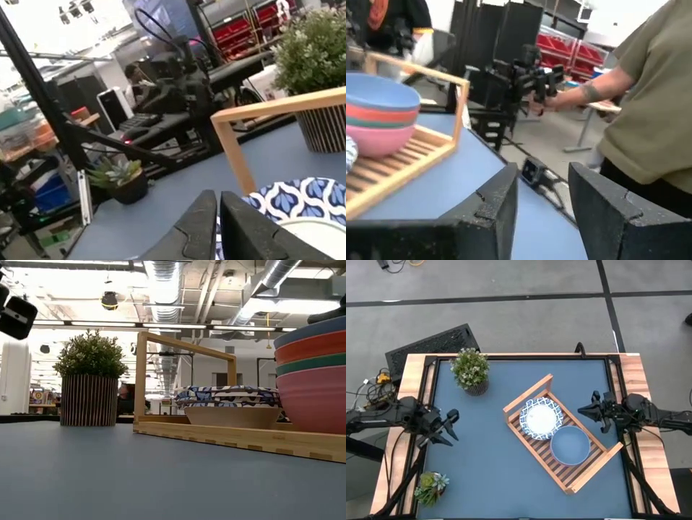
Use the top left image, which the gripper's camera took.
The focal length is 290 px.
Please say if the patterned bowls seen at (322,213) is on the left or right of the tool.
I'd say right.

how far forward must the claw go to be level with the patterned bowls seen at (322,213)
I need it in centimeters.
13.8 cm along the approach axis.

